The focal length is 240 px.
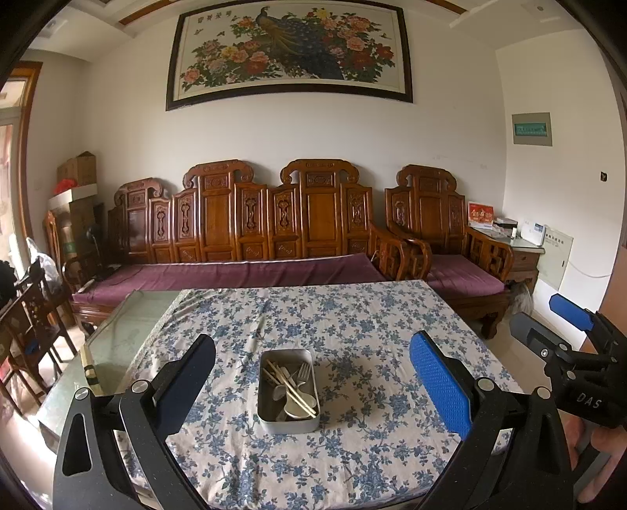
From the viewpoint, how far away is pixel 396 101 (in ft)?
4.475

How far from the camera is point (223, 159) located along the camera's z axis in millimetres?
1462

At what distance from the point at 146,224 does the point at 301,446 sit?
1.799 m

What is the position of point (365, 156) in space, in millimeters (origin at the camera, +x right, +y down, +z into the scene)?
(363, -763, 1517)

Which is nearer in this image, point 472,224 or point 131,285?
point 131,285

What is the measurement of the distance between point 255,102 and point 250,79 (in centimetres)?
18.7

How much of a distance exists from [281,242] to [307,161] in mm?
565

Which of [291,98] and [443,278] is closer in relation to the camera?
[443,278]

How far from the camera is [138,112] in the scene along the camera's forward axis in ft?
4.003

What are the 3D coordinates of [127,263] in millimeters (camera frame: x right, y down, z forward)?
(-1478, -31, 1507)

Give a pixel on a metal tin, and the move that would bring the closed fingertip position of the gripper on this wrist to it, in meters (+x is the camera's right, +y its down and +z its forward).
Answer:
[289,392], offset (-0.051, 0.234, 0.333)

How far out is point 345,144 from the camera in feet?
4.868

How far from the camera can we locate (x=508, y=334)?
50.65 inches

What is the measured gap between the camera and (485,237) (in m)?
1.374

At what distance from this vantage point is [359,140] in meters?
1.475

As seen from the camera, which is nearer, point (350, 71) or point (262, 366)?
point (262, 366)

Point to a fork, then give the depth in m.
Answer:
(303, 373), 0.547 m

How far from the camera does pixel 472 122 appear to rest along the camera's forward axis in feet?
4.616

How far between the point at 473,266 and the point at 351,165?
3.519 feet
